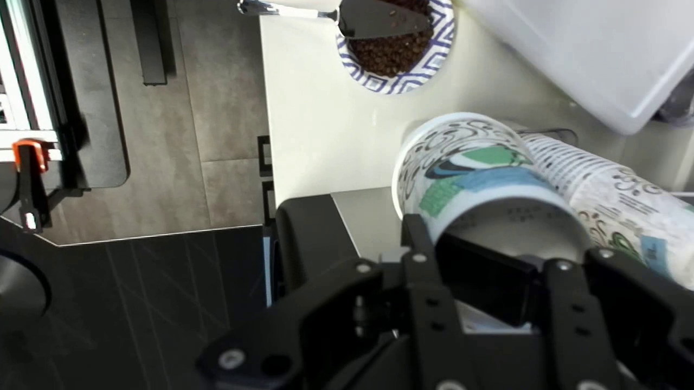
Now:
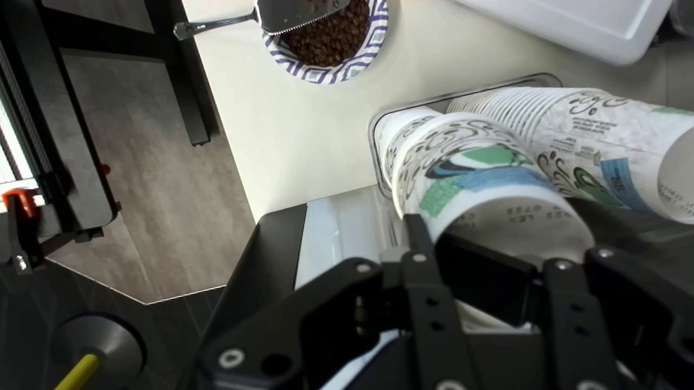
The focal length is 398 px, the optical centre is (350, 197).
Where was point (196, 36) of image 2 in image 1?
[263, 16]
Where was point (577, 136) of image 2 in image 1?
[622, 209]
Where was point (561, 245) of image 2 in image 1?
moved
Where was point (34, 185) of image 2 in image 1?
[53, 138]
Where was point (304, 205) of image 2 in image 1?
[328, 195]
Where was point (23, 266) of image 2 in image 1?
[30, 225]
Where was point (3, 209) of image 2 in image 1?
[8, 158]
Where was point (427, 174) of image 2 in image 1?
moved
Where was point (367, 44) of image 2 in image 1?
[425, 65]
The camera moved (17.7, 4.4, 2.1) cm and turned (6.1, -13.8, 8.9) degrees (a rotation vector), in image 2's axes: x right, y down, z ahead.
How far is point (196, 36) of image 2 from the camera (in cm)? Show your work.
Match in image 1: (263, 16)
Lens distortion: small
Corrected for the turn = (263, 16) rotated by (-6.1, 13.8, -8.9) degrees = (340, 77)
Disparity in x = 340 - 196 = 144 px
Pixels from centre = 340 - 350 = -10 px
Depth = (focal length * move right - pixels from centre * move ahead) / disparity = (398 * 17.7 - (-10) * 2.1) / 144 = (7044.6 - (-21)) / 144 = 7065.6 / 144 = 49.1 cm
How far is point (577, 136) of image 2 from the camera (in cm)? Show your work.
Match in image 1: (622, 209)
Lens distortion: small
Corrected for the turn = (622, 209) rotated by (-6.1, 13.8, -8.9) degrees = (797, 198)
Disparity in x = 797 - 577 = 220 px
Pixels from centre = 797 - 350 = 447 px
Depth = (focal length * move right - pixels from centre * move ahead) / disparity = (398 * 17.7 - 447 * 2.1) / 220 = (7044.6 - 938.7) / 220 = 6105.9 / 220 = 27.8 cm
